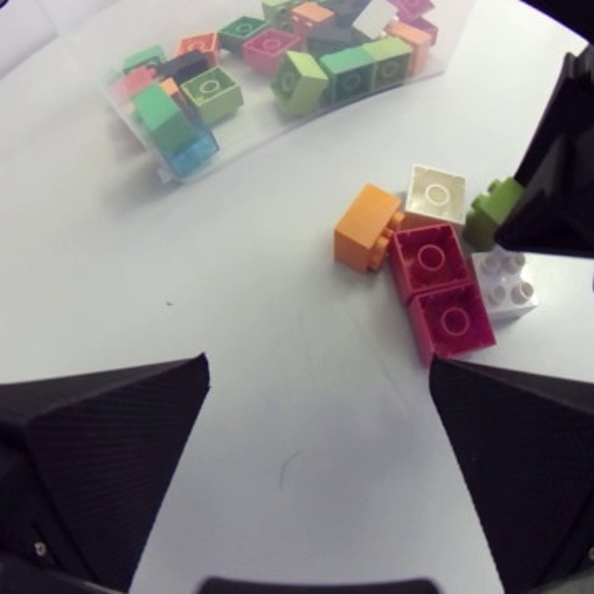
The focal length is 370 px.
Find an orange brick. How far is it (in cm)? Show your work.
Position in the image: (372, 220)
Edges: (349, 265), (384, 192)
Apparent size = sqrt((384 - 349)^2 + (265 - 192)^2) = 81 px
Real size: about 3.9 cm
Distance from the camera = focal length * real size / apparent size = 370 * 3.9 / 81 = 17.8 cm
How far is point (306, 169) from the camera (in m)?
0.220
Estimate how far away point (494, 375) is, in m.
0.076
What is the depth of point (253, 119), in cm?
20.3
